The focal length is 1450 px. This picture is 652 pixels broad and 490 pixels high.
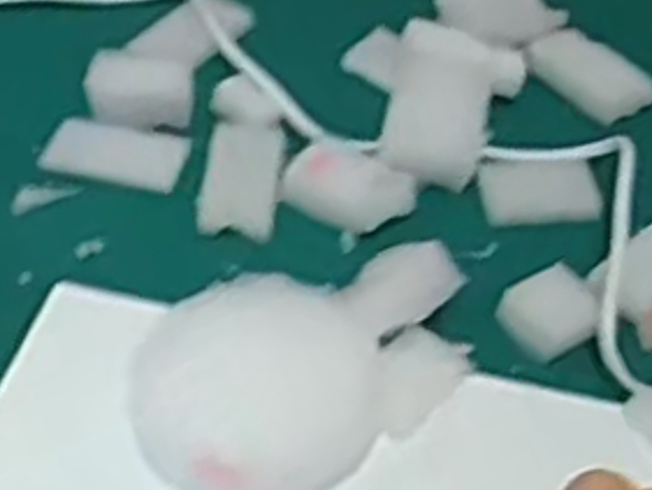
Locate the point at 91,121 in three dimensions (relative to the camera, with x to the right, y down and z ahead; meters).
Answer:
(-0.095, -0.050, 0.587)

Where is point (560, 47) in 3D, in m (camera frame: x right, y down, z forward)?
(0.101, -0.085, 0.623)

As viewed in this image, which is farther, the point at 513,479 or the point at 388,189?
the point at 388,189

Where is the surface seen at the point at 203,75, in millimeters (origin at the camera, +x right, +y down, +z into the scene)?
(-53, -73, 624)

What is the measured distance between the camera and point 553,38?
625 mm

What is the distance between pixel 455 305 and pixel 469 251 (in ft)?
0.093

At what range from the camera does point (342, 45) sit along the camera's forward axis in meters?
0.640

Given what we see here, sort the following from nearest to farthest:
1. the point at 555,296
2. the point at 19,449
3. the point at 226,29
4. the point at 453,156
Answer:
the point at 19,449 < the point at 555,296 < the point at 453,156 < the point at 226,29

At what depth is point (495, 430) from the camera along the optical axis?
48.0 centimetres

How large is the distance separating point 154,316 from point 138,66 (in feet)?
0.443

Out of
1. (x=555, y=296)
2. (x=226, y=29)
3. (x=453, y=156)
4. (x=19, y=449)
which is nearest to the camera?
(x=19, y=449)

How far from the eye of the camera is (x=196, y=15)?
25.13 inches

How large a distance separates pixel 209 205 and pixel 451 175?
0.097m

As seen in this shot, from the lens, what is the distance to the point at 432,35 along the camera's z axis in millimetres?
620

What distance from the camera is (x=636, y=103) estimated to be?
620 millimetres

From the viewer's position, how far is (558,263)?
0.531 metres

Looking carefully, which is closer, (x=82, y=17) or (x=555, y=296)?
(x=555, y=296)

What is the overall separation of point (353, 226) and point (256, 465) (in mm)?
125

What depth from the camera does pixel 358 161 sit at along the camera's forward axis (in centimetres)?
57.3

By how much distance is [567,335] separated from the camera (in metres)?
0.504

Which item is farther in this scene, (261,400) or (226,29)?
(226,29)

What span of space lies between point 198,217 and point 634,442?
7.41 inches

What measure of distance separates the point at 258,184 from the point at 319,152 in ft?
0.094
